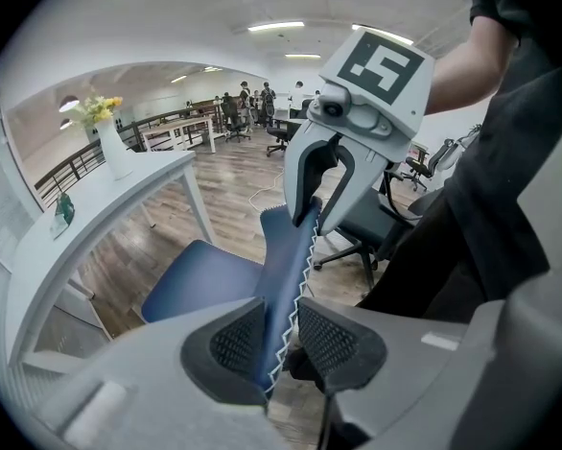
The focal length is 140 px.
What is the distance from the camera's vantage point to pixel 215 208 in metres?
1.415

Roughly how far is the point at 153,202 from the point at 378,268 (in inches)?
96.14

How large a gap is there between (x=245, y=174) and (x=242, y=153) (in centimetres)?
93.1

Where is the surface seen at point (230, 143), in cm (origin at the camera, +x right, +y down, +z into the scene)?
(-122.3, -199.5, 317.3)

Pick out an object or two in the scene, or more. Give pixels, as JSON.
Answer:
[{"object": "blue backrest", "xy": [286, 272]}]

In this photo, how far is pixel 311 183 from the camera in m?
0.161

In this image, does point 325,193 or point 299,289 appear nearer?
point 299,289

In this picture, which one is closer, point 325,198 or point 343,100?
point 343,100

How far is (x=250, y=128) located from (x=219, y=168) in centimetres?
271.0

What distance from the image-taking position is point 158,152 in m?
0.554

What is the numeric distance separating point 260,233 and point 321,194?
2.961 feet

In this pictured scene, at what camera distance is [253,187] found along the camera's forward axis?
1718 mm

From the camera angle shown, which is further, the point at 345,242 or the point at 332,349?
the point at 345,242

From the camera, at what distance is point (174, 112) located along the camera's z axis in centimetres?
260.3

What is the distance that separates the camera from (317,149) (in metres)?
0.136

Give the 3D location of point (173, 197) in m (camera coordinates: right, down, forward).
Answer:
(-1.341, -0.354, 1.549)

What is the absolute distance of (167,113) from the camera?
246.5 centimetres

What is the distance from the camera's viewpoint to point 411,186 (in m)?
2.042
